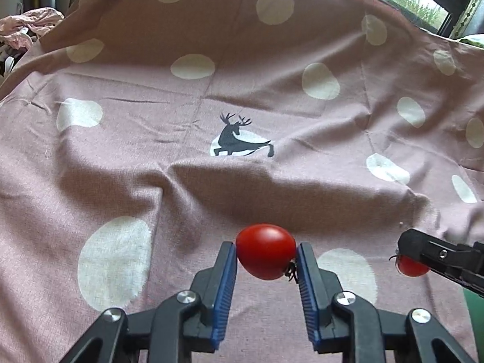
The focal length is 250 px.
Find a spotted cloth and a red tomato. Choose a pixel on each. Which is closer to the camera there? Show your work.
Spotted cloth: at (205, 94), depth ~ 30.0 cm
Red tomato: at (264, 247), depth ~ 11.6 cm
Compare the depths: 11.6 < 30.0
Answer: red tomato
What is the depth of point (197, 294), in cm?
7.7
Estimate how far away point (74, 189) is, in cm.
16.3
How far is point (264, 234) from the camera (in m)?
0.121
